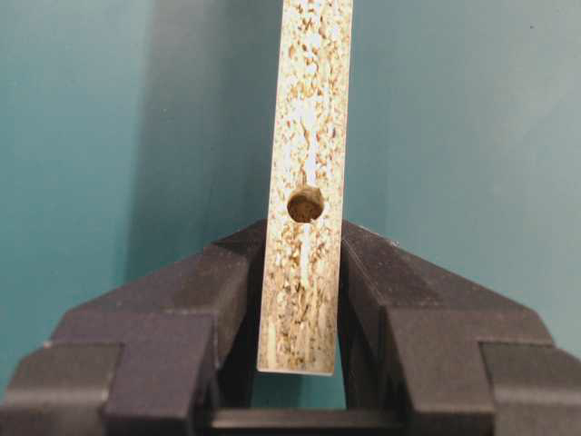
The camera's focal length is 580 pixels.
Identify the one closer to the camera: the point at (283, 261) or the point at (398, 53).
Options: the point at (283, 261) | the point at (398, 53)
the point at (283, 261)
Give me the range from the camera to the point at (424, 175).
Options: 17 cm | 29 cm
17 cm
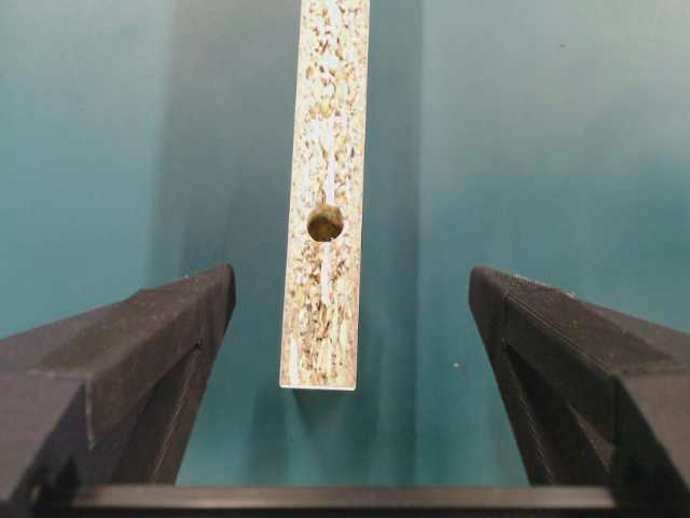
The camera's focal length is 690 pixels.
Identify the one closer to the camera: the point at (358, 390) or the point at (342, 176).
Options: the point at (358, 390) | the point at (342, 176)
the point at (342, 176)
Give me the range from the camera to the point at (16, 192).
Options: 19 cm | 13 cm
19 cm
